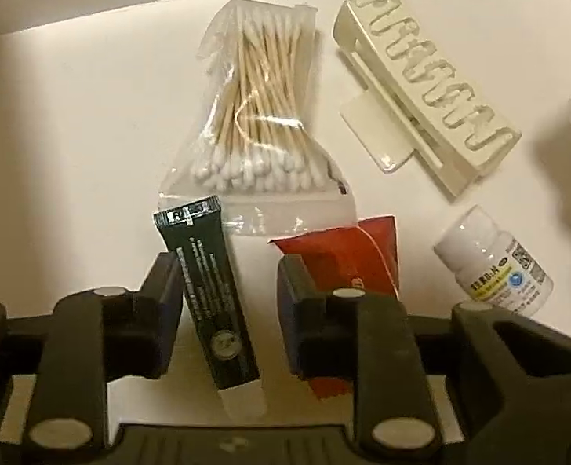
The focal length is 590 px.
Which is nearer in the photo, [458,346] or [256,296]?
[458,346]

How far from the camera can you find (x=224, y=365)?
0.198 meters

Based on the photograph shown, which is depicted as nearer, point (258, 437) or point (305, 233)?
point (258, 437)

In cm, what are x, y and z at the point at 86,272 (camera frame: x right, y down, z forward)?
(-7.3, 1.7, 20.9)

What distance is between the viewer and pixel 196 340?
0.681ft

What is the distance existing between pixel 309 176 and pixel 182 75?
2.81 inches

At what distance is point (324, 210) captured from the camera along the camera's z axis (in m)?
0.222

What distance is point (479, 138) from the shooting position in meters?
0.204

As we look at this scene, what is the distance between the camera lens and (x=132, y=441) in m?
0.063

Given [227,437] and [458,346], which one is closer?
[227,437]

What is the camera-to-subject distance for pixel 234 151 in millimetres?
215

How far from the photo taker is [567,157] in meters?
0.263

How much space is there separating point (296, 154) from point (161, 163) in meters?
0.054

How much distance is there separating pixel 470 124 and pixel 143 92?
132 mm

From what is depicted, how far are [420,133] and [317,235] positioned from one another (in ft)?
0.193

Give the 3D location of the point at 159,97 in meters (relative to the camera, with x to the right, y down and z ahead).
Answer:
(-0.052, -0.055, 0.234)

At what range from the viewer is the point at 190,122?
0.233m
